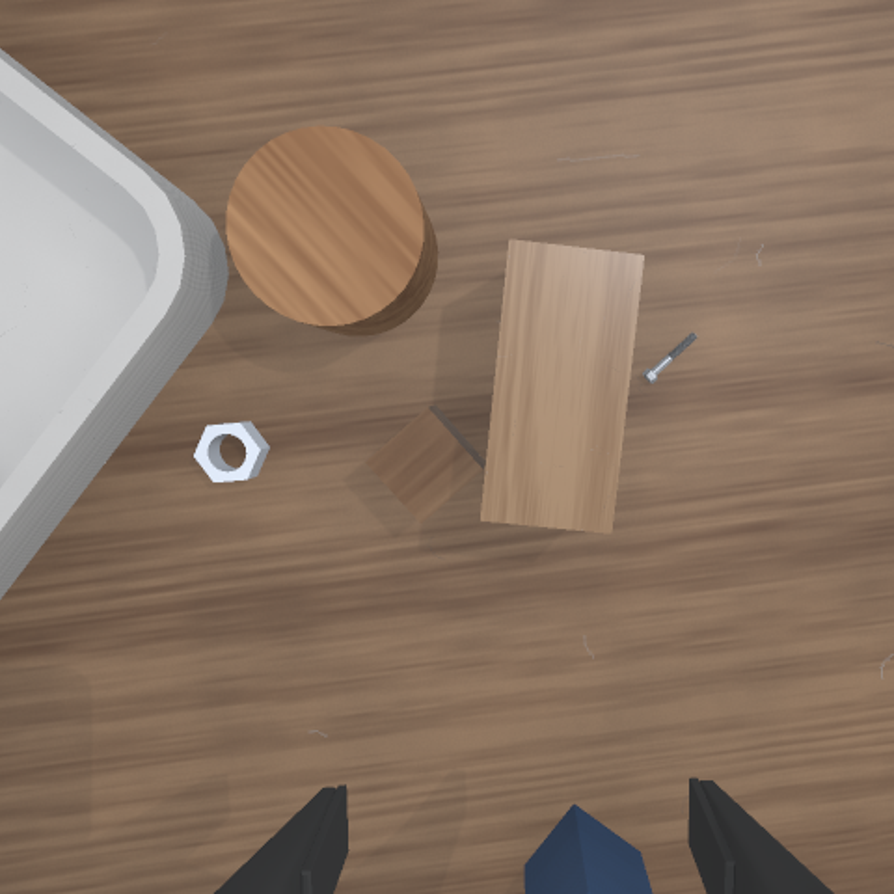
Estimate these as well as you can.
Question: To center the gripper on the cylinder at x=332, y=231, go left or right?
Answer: Left.

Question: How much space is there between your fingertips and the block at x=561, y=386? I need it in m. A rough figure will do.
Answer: Roughly 0.11 metres.

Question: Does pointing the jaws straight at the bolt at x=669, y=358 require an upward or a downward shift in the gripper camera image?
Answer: Up.

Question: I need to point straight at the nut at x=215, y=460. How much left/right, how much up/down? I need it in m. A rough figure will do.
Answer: Left by 0.10 metres; up by 0.05 metres.

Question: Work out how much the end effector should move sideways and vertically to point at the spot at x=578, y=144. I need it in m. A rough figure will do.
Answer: Right by 0.02 metres; up by 0.16 metres.

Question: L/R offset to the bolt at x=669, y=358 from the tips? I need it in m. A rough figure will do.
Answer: Right by 0.05 metres.

